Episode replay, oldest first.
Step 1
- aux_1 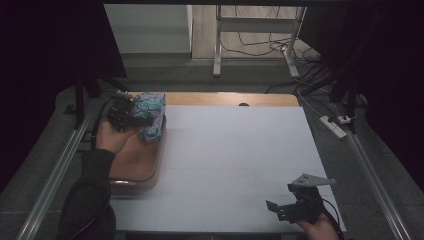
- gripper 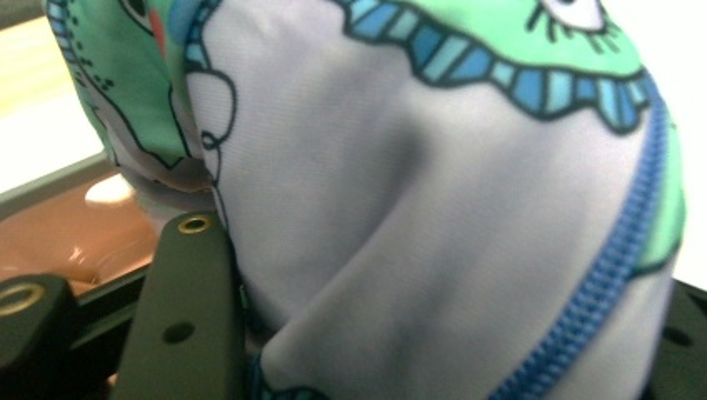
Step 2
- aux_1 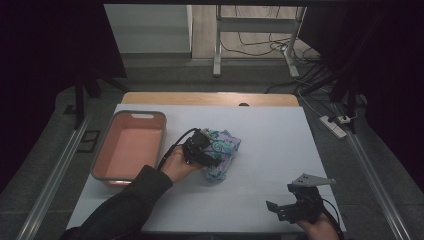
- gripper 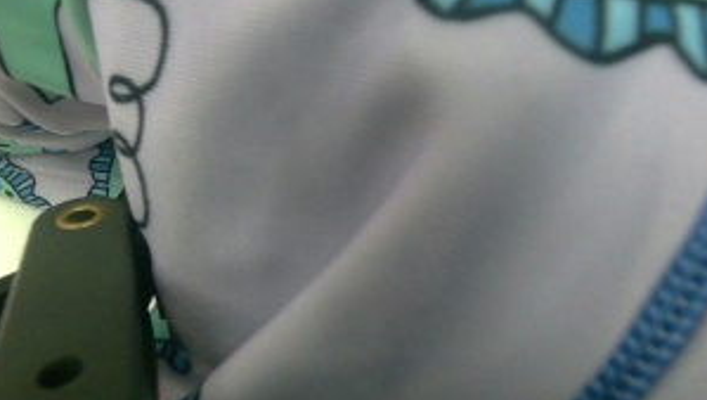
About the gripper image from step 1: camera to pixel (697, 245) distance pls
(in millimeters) Roughly 261 mm from the viewpoint.
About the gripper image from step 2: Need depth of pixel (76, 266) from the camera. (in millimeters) 72 mm from the camera.
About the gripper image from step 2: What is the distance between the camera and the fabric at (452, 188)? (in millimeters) It's 55 mm away.
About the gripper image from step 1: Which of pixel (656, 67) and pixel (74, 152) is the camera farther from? Pixel (656, 67) is farther.
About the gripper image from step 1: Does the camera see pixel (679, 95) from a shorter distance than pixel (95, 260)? no
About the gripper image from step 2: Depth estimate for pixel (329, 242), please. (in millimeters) Close to 64 mm.
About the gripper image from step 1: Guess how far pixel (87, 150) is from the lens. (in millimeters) It's 248 mm away.
